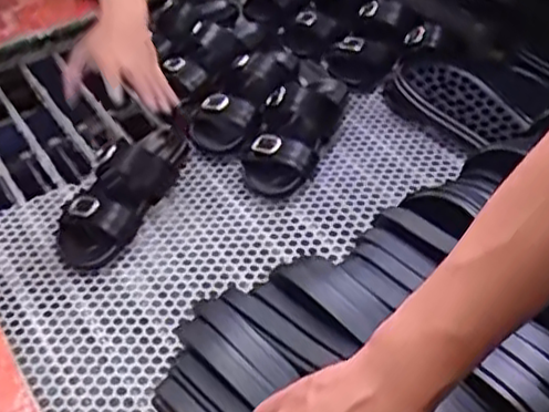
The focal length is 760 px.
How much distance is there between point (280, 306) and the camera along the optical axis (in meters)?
0.71

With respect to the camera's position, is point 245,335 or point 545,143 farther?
point 245,335

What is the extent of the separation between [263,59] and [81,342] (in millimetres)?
499

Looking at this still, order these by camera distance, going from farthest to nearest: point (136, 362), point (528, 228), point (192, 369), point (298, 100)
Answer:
point (298, 100), point (136, 362), point (192, 369), point (528, 228)

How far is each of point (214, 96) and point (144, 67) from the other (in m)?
0.18

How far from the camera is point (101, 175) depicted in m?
0.98

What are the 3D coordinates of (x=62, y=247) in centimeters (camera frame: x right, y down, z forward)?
(-25.7, 5.0, 92.3)

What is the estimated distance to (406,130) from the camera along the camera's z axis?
3.472 ft

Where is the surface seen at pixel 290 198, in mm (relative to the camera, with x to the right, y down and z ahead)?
(21, -9, 978)

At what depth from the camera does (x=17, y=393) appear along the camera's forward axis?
749mm

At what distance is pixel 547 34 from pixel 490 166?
675mm

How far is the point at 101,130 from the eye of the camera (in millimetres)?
1292

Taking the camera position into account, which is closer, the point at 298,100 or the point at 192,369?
the point at 192,369

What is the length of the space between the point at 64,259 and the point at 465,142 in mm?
542

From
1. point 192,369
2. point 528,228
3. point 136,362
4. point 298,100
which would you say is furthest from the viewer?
point 298,100

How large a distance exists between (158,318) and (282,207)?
22.0 cm

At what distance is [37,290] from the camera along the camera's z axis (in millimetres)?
879

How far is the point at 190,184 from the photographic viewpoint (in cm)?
100.7

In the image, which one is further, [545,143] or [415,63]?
[415,63]

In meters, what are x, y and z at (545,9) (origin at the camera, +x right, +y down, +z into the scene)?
(0.495, -0.359, 1.393)

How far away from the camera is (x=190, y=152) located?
1.05 m

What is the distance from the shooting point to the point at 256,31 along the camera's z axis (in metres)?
1.24

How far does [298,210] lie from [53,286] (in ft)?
1.02
